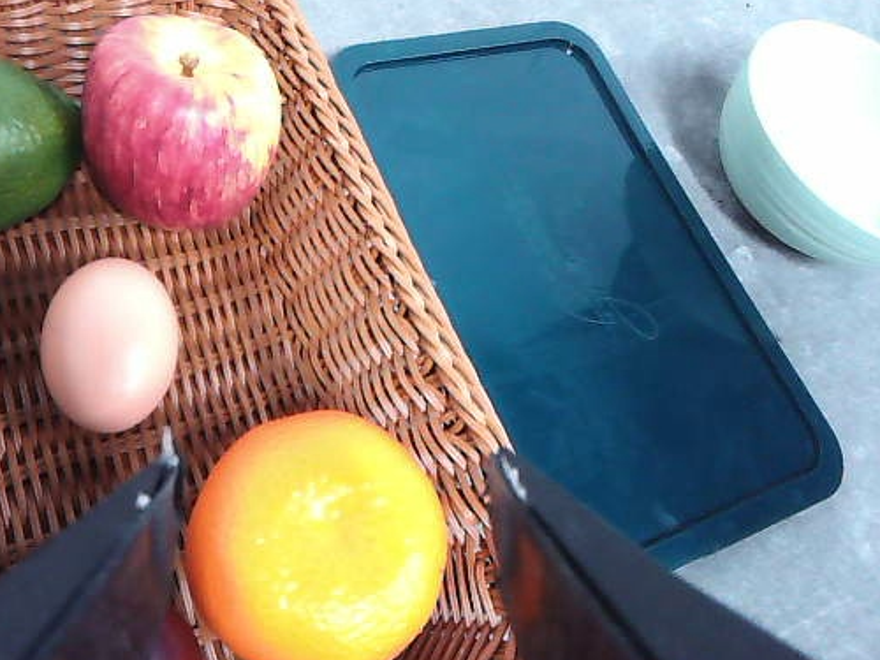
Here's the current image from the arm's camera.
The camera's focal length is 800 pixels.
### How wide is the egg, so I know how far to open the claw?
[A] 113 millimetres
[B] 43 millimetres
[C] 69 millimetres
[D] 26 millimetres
B

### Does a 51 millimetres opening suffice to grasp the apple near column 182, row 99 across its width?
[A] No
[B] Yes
A

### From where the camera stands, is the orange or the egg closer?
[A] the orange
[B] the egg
A

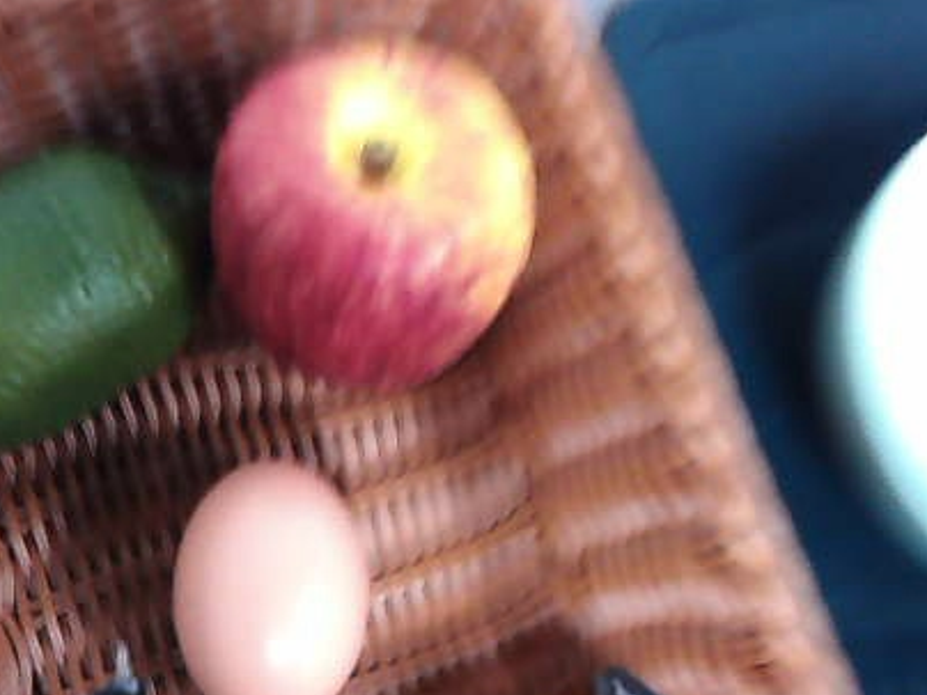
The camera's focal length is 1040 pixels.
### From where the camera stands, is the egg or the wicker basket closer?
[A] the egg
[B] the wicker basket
A

